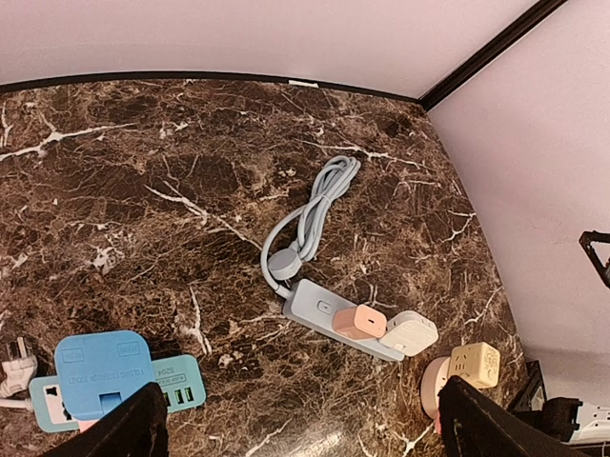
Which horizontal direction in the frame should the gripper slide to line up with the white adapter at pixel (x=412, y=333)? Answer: right
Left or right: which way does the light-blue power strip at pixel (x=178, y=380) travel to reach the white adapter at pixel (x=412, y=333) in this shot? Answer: right
